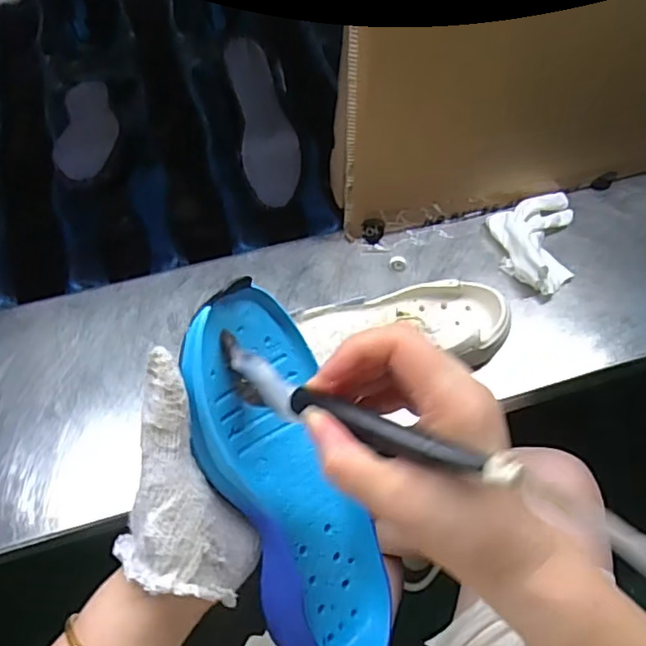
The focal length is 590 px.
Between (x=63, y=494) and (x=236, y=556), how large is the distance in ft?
0.887

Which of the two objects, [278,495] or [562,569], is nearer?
[562,569]

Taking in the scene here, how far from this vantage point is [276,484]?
34.1 cm

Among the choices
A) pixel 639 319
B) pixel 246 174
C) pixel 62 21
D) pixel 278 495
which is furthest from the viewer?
pixel 62 21

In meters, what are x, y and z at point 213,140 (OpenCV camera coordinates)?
(-0.145, -0.241, 0.779)

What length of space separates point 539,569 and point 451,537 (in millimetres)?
43

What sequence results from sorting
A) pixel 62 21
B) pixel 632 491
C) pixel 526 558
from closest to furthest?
pixel 526 558 < pixel 62 21 < pixel 632 491

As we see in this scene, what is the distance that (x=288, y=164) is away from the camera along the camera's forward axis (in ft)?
2.431

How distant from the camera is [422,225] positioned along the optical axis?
2.194 ft

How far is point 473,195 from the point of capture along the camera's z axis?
2.145 feet

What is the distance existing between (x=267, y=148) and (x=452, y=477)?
1.914ft

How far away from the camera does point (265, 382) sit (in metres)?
0.298

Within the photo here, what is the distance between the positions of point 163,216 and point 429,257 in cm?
32.7

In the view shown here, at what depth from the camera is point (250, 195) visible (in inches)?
28.98

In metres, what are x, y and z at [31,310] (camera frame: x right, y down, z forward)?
(-0.298, -0.013, 0.605)

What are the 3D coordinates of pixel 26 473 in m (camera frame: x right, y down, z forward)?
(-0.261, 0.133, 0.520)

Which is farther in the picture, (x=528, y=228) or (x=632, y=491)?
(x=632, y=491)

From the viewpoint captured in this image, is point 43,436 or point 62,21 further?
point 62,21

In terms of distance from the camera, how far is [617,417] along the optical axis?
3.769 feet

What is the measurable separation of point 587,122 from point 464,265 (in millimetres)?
193

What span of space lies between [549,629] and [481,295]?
0.377 metres

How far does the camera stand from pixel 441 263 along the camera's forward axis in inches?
25.48

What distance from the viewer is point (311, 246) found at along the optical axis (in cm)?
65.4
